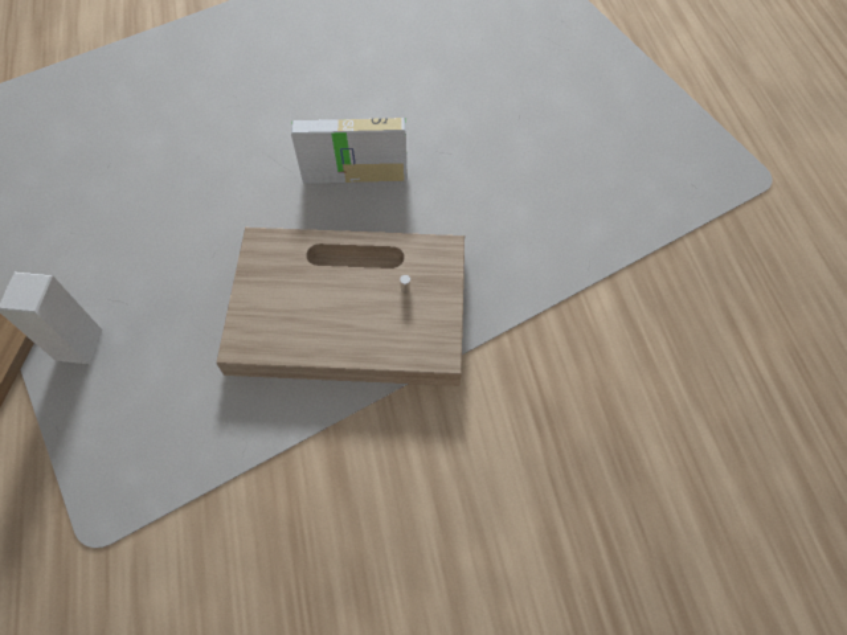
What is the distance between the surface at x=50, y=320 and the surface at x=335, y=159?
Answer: 17.1 centimetres
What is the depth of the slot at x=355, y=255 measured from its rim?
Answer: 1.1 centimetres
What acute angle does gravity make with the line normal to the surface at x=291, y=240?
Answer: 0 deg
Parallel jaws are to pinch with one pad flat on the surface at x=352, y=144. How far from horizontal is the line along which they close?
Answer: 0 deg
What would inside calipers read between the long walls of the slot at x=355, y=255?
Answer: 1.4 centimetres
